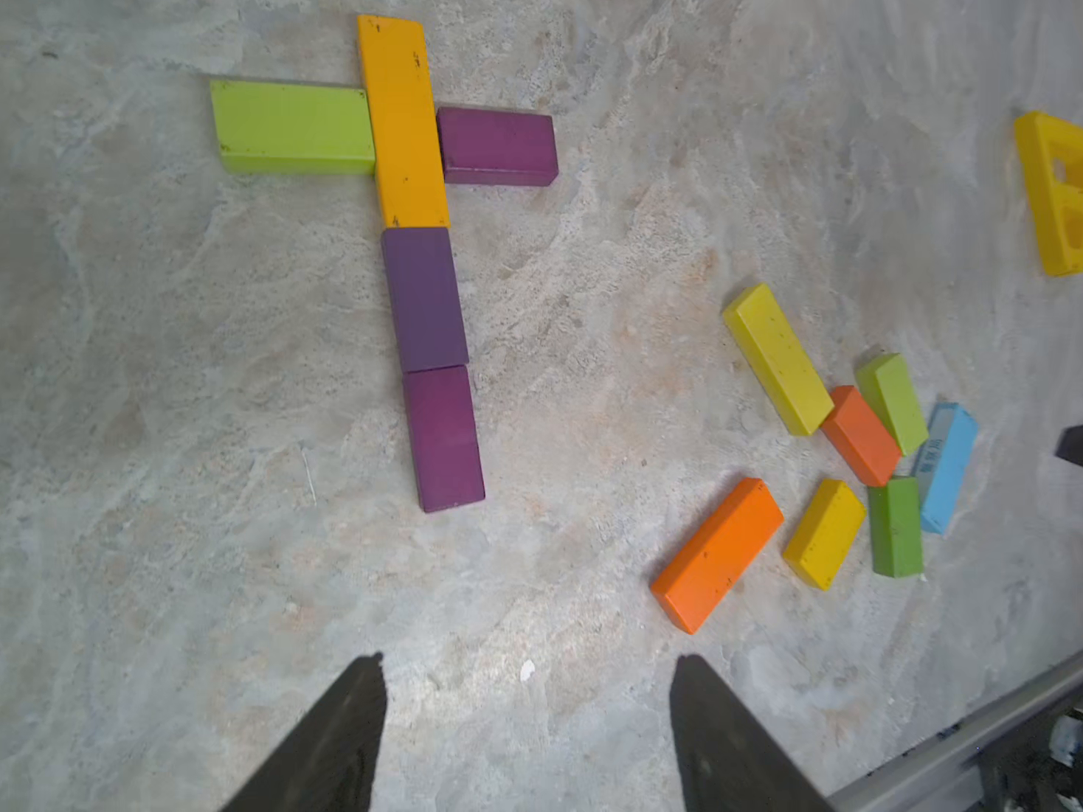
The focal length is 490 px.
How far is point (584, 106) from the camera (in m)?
0.27
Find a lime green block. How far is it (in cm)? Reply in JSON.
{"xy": [289, 127], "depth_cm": 20.3}
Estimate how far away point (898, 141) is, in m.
0.37
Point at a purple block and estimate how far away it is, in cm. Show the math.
Pixel: (496, 146)
Edges: (440, 145), (555, 148)
Apparent span = sqrt((555 - 440)^2 + (148 - 145)^2) = 115 px
True span ≈ 5.7 cm
Depth = focal length * true span / apparent span = 490 * 5.7 / 115 = 24.3 cm
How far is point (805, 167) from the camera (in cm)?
32.9
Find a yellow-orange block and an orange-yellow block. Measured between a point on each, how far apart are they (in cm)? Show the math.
Yellow-orange block: pixel (392, 39), depth ≈ 22.0 cm
Orange-yellow block: pixel (732, 537), depth ≈ 26.9 cm
Offset across the image ≈ 27.9 cm
Depth offset = 26.9 - 22.0 = 4.9 cm
Straight-line distance = sqrt(offset across the image^2 + depth offset^2) = sqrt(27.9^2 + 4.9^2) = 28.3 cm
